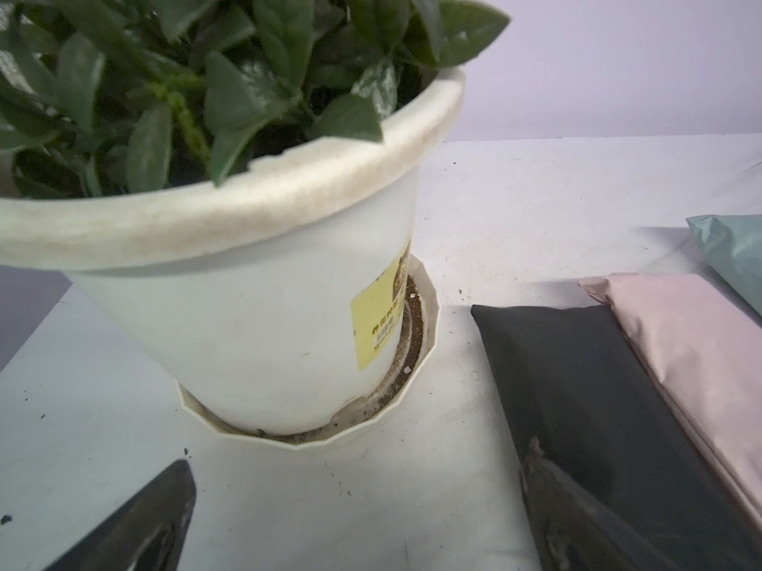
Measured against the fabric located at x=724, y=374 and the white plant pot located at x=236, y=275, the gripper tips sit closer to the white plant pot.
